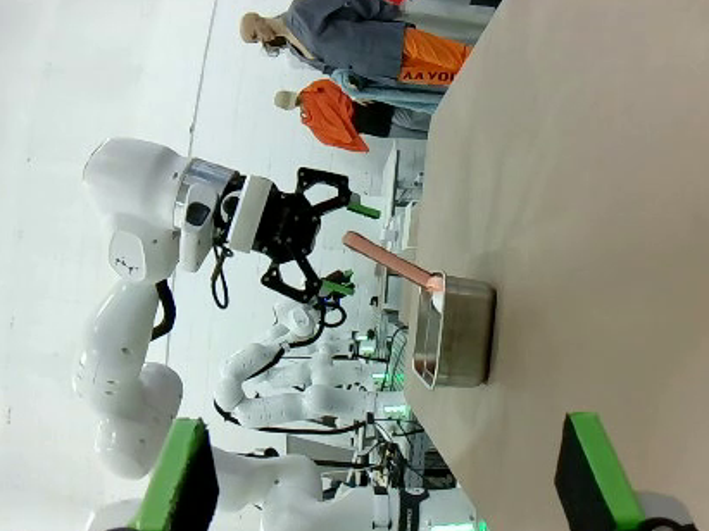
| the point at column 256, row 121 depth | 489 cm |
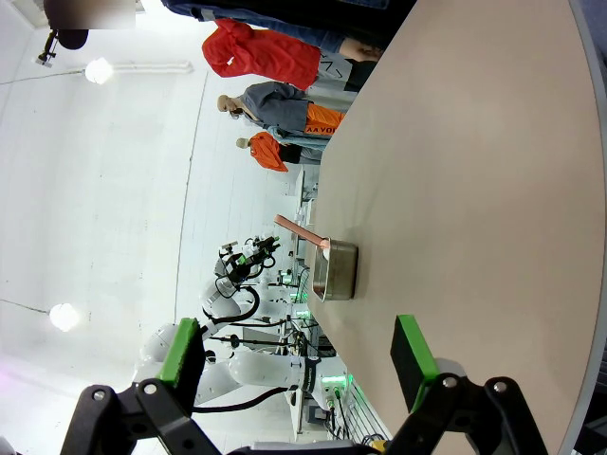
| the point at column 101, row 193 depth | 412 cm |
